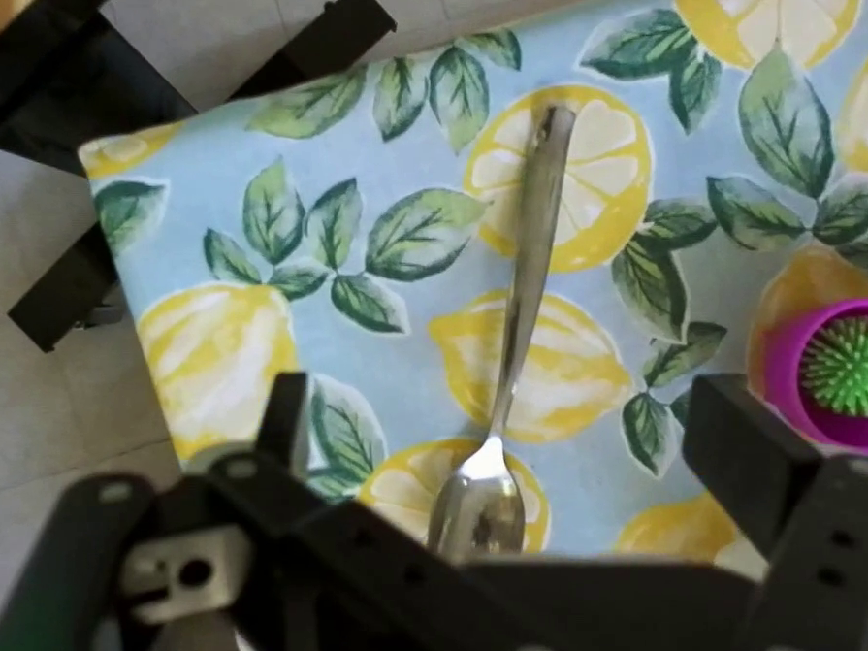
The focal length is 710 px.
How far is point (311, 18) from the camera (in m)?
1.01
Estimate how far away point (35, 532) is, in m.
1.05
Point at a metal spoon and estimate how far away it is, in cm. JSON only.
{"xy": [526, 294], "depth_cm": 29.0}
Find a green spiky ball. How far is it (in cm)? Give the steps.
Location: (860, 366)
Edge pixels: (860, 317), (860, 416)
Size in pixels = 416 − 317 = 99 px
Actual size ≈ 3.8 cm
Distance from the camera = focal length × actual size / size in pixels = 710 × 3.8 / 99 = 27.3 cm
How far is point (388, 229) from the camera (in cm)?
29.2
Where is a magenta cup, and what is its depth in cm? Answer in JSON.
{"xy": [787, 379], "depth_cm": 26.8}
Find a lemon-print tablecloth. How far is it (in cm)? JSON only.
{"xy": [385, 350], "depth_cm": 29.5}
